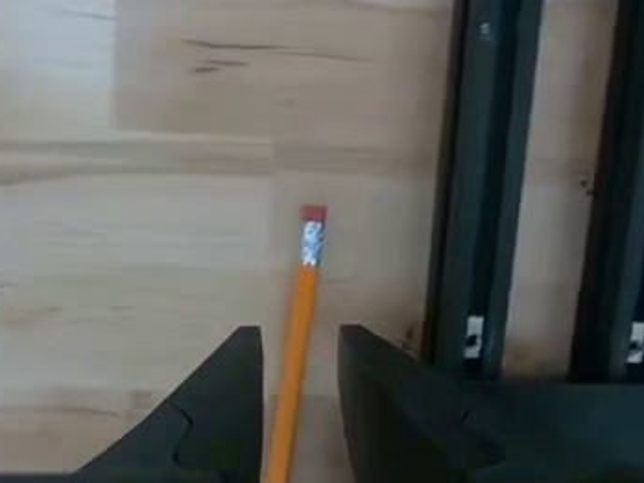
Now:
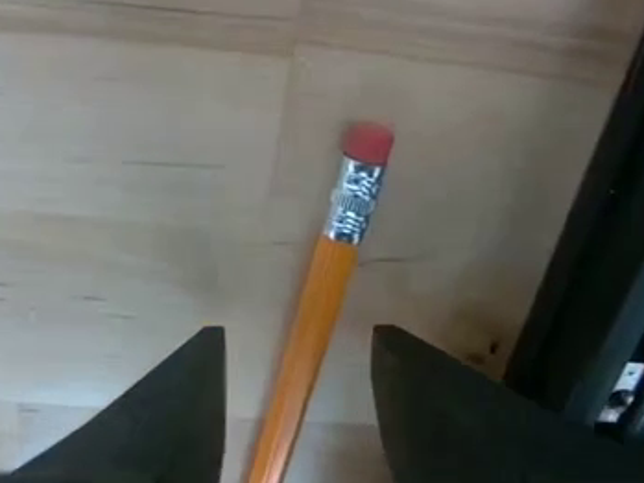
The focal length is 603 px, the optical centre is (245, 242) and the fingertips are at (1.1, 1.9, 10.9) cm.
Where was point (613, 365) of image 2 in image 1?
[462, 319]
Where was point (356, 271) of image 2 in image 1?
[319, 285]
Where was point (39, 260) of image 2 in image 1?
[150, 291]
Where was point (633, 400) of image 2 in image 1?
[482, 342]
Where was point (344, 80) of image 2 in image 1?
[300, 185]
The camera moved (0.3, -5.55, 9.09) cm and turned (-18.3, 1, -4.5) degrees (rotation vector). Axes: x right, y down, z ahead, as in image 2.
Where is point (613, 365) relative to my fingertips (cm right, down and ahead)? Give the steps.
Match in image 1: (462, 319)
Lens distortion: small
Without the rotation = (462, 319) rotated by (18.3, -1, 4.5) degrees = (452, 141)
Shift in y = 141 - 365 = -224 px
Pixels from centre = 141 - 242 = -101 px
Depth = (focal length * move down - pixels from centre * move ahead) / shift = (603 * (-5.55) - (-101) * 9.09) / (-224) = (-3346.65 - (-918.09)) / (-224) = -2428.56 / (-224) = 10.8 cm
Right of the camera = (x - centre x) * depth / focal length = (613 - 245) * 10.8 / 603 = 6.6 cm
Down from the camera = (y - centre y) * depth / focal length = (365 - 242) * 10.8 / 603 = 2.2 cm
Offset = (right, down, depth) - fingertips = (6.6, 2.2, 10.8) - (1.1, 1.9, 10.9) = (5.5, 0.3, -0.1) cm
If I closed now, would that point be between the fingertips? no
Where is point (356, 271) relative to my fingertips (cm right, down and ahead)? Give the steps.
Match in image 1: (319, 285)
Lens distortion: small
Without the rotation = (319, 285) rotated by (18.3, -1, 4.5) degrees = (314, 95)
Shift in y = 95 - 271 = -176 px
Pixels from centre = 95 - 242 = -147 px
Depth = (focal length * move down - pixels from centre * move ahead) / shift = (603 * (-5.55) - (-147) * 9.09) / (-176) = (-3346.65 - (-1336.23)) / (-176) = -2010.42 / (-176) = 11.4 cm
Right of the camera = (x - centre x) * depth / focal length = (356 - 245) * 11.4 / 603 = 2.1 cm
Down from the camera = (y - centre y) * depth / focal length = (271 - 242) * 11.4 / 603 = 0.5 cm
Offset = (right, down, depth) - fingertips = (2.1, 0.5, 11.4) - (1.1, 1.9, 10.9) = (1.0, -1.4, 0.5) cm
If I closed now, would that point be between the fingertips? maybe
